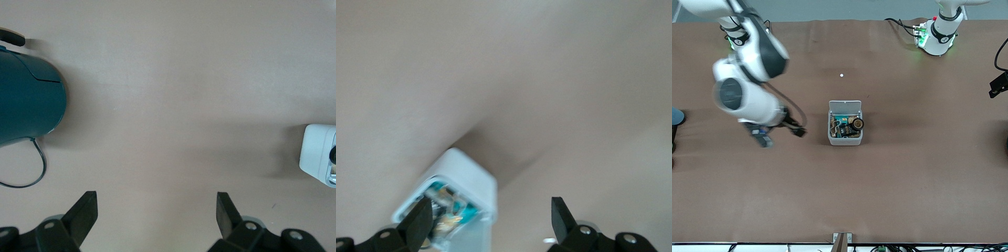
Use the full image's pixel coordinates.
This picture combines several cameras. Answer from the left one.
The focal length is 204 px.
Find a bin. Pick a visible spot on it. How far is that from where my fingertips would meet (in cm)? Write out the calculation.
Where the fingertips would meet: pixel (156, 205), depth ≈ 16.4 cm
Bin: pixel (316, 157), depth ≈ 52.1 cm
Forward = object depth - fingertip depth = 52.1 - 16.4 = 35.7 cm
Right of the fingertips ≈ 39.1 cm
Down from the fingertips ≈ 1.4 cm
Distance = √(forward² + right² + down²) = √(35.7² + 39.1² + 1.4²) = 53.0 cm
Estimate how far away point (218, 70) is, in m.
0.568
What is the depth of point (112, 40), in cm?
55.7
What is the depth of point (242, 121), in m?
0.590
